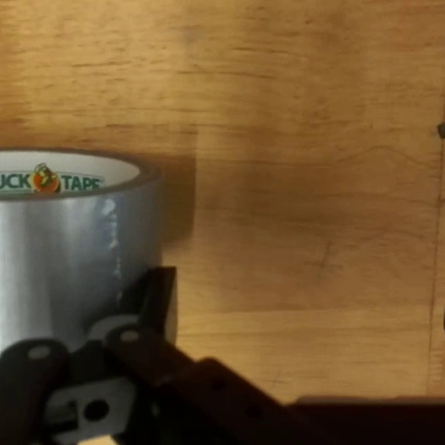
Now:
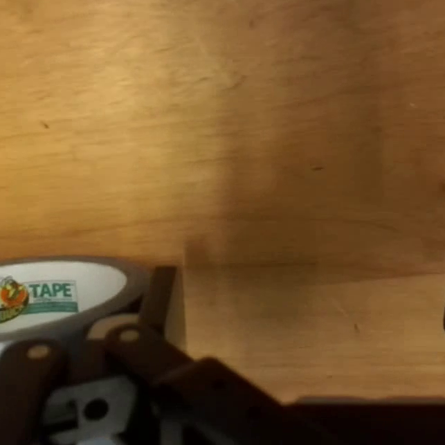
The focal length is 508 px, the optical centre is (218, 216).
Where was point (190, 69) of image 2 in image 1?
out of view
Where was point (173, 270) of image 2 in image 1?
on the gripper
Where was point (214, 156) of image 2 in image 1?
out of view
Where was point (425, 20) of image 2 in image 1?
out of view
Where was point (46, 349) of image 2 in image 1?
on the gripper
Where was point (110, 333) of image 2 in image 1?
on the gripper
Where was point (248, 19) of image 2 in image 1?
out of view
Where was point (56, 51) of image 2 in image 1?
out of view
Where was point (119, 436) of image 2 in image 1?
on the gripper
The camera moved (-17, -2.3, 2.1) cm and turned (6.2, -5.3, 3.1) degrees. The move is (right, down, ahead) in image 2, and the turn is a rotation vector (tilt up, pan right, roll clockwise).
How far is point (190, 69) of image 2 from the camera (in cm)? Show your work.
Same point in image 1: out of view, so can't triangulate
Estimated depth ≈ 18.8 cm
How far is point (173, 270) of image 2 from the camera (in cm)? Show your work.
Same point in image 1: it moves with the camera, so can't triangulate
Estimated depth ≈ 15.1 cm
